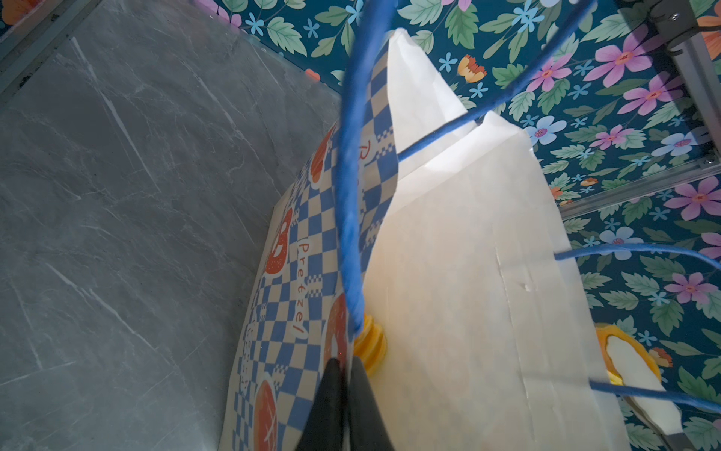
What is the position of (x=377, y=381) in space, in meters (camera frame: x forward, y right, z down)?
(0.260, 0.031, 0.149)

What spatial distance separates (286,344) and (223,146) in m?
0.305

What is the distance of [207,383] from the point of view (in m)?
0.264

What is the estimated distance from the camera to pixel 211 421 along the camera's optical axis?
0.842 ft

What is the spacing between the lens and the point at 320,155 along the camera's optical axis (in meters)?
0.159

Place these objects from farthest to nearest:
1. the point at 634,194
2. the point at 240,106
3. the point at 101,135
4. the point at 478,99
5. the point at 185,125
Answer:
the point at 634,194
the point at 478,99
the point at 240,106
the point at 185,125
the point at 101,135

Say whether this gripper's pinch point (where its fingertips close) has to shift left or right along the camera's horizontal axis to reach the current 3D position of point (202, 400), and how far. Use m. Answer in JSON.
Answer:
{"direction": "left", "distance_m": 0.150}

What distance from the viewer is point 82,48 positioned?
30.5 cm

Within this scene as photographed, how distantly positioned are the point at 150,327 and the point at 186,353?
0.043 metres

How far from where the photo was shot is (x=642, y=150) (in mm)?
595

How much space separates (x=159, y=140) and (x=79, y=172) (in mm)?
85

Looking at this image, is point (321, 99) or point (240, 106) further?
point (321, 99)

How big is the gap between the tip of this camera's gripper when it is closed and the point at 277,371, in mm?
81

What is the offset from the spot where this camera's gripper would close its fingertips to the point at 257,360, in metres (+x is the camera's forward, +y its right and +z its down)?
(0.095, -0.068, 0.043)

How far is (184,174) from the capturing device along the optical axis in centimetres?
31.9

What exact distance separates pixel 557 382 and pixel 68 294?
406mm

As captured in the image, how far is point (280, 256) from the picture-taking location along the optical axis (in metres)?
0.187

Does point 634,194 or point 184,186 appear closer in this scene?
point 184,186

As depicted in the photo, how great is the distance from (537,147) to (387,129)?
0.697 m

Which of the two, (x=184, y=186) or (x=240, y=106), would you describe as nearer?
(x=184, y=186)

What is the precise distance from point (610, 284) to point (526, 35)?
2.234 feet

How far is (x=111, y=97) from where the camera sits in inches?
11.98

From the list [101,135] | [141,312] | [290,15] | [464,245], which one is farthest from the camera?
[290,15]

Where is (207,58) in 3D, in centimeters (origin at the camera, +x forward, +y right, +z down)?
(39.1, -22.0, -24.7)

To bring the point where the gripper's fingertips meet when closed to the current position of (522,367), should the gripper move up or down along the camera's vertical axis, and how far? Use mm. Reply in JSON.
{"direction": "down", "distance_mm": 44}

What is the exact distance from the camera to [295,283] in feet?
0.517

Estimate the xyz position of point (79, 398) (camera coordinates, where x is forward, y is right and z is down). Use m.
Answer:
(0.216, -0.234, 0.140)
